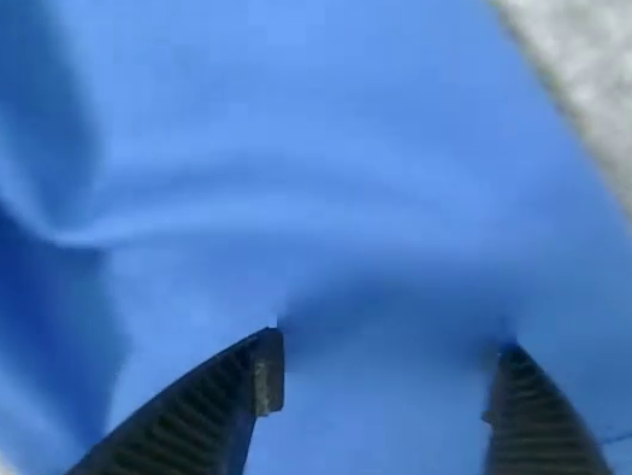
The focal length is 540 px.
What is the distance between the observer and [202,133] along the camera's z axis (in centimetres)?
11.5

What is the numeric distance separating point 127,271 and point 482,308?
0.273 ft

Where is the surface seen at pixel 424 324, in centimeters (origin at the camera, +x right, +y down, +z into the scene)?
(2.6, 2.1, 13.0)

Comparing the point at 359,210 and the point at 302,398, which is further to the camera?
the point at 302,398

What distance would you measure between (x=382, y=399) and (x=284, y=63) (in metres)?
0.09

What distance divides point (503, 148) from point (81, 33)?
0.09 meters

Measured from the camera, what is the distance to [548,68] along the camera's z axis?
104mm

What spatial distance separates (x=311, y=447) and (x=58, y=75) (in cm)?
11.2

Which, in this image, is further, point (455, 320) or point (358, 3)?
point (455, 320)

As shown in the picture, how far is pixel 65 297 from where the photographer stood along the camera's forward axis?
5.09 inches

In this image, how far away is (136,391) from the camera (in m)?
0.14

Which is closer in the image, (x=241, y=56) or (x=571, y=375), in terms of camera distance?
(x=241, y=56)

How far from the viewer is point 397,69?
10.6 cm

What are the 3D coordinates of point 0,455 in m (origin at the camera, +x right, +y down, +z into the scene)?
(-0.090, 0.062, 0.153)

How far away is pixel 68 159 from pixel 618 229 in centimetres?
11.7

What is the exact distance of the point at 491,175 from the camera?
0.373 ft

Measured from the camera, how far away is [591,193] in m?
0.11

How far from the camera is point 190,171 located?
0.12m

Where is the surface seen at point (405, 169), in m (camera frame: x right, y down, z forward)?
(0.019, -0.014, 0.115)

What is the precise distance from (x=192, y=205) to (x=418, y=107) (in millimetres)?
51

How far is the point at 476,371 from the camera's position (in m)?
0.13
